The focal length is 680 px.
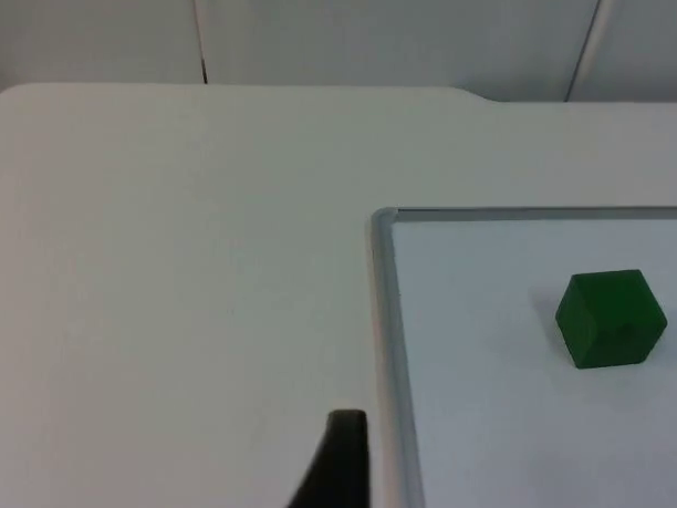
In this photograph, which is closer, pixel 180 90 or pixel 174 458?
pixel 174 458

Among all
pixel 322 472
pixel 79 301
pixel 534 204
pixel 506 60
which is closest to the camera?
pixel 322 472

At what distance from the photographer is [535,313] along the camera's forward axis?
1.709 ft

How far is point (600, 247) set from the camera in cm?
57.3

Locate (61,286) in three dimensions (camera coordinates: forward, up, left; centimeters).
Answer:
(52.1, -2.5, 21.1)

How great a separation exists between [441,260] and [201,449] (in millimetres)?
243

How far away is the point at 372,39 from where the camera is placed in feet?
2.286

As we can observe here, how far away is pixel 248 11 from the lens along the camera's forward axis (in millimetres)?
666

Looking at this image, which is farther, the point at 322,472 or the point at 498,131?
the point at 498,131

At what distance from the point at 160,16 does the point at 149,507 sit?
463 mm

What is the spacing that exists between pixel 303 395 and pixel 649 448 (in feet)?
0.758

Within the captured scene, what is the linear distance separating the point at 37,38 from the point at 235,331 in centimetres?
38.8

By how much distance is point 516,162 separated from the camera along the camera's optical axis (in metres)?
0.648

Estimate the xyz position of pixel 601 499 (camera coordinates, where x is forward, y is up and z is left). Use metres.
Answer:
(0.422, -0.153, -0.163)

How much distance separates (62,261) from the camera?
0.537 metres

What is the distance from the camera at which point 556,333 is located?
50.9cm

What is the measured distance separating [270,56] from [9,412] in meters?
0.426

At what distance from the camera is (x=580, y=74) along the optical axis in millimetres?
744

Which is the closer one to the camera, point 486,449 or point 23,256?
point 486,449

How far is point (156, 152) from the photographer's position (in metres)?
0.636

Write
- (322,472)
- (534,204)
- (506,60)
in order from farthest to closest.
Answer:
(506,60) > (534,204) > (322,472)

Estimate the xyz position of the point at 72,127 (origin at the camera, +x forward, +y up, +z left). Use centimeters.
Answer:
(65.5, 12.0, 25.4)

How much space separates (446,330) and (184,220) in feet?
0.781
